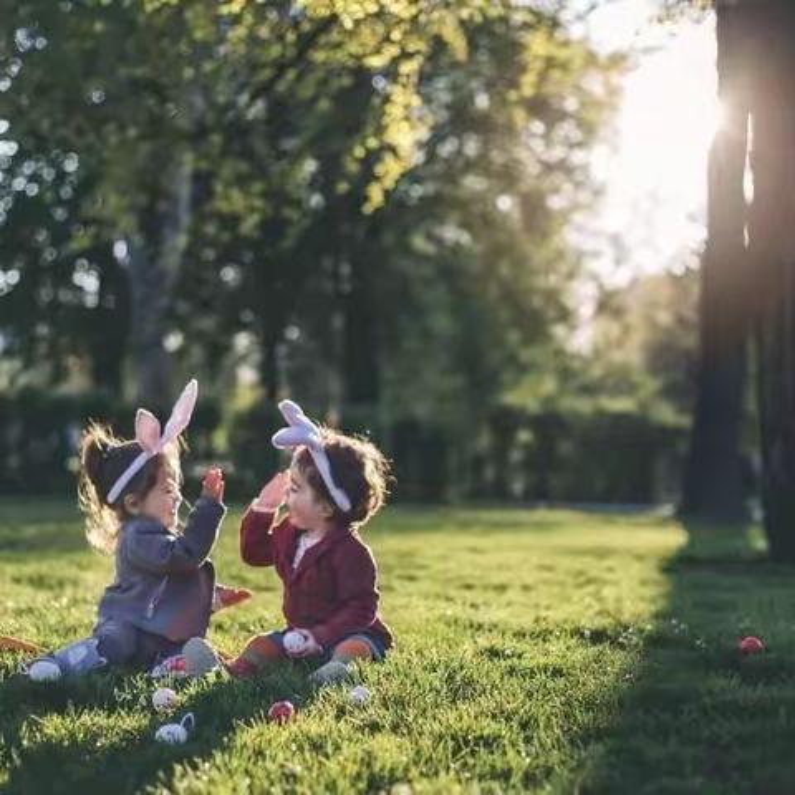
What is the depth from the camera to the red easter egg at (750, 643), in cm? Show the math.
Opposite edges: (737, 645), (763, 645)
Actual size parallel to the image plane: about 12.7 cm
Apparent size = 763 - 737 = 26 px
Focal length: about 1370 px
Depth = focal length * actual size / apparent size = 1370 * 12.7 / 26 = 669.2 cm
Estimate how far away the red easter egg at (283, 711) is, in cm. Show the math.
Opposite edges: (268, 712), (295, 712)
Actual size parallel to the image plane: about 10.1 cm
Apparent size = 295 - 268 = 27 px
Depth = focal length * actual size / apparent size = 1370 * 10.1 / 27 = 512.5 cm
